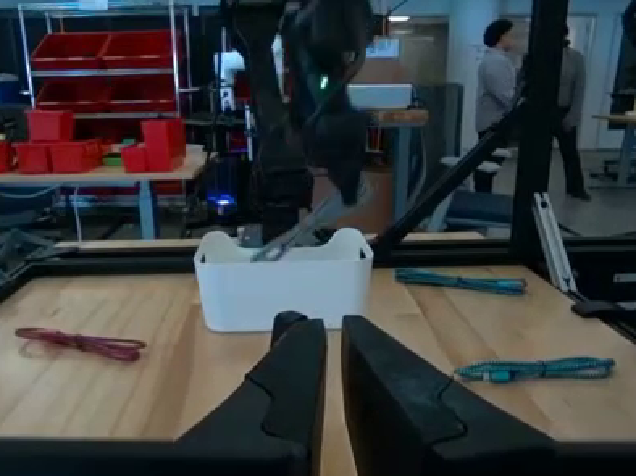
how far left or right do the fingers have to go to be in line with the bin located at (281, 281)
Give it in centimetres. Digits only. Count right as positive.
-2.4
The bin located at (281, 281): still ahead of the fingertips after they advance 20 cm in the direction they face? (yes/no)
Yes.
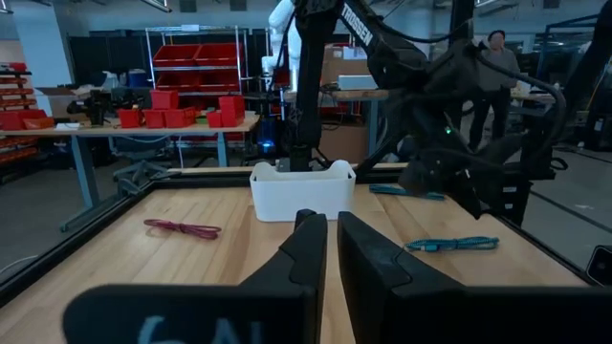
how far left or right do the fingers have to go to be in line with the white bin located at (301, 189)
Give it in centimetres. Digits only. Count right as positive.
-2.4
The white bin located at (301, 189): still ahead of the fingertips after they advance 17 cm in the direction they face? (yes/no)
Yes.
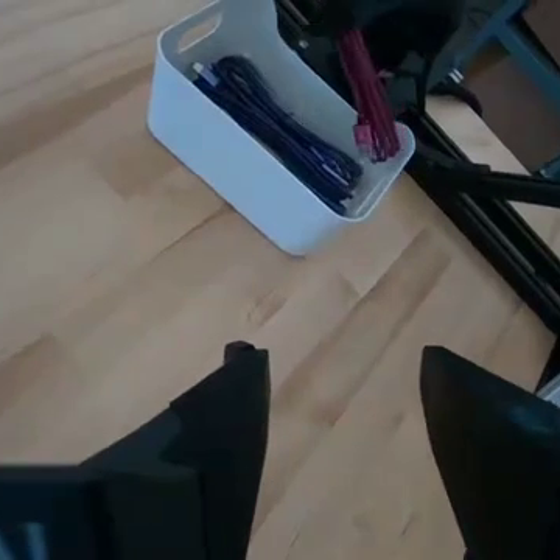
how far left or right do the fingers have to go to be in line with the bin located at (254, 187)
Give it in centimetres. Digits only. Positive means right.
-5.0
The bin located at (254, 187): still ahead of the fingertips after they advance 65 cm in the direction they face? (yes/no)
No.
